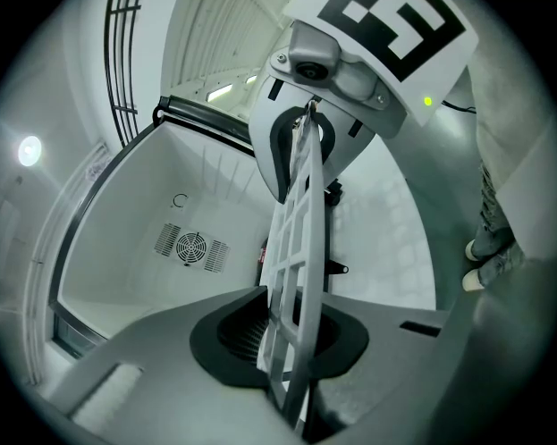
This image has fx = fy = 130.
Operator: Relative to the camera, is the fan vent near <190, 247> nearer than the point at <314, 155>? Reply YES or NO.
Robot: NO
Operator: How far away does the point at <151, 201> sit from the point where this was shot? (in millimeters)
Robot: around 270 millimeters
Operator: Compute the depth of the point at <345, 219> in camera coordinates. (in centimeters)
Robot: around 29.7 centimeters
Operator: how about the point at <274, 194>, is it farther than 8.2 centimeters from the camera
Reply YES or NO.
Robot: YES
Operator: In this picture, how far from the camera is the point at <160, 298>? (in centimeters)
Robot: around 24.5 centimeters
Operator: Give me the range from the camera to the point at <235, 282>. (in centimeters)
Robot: around 35.4 centimeters
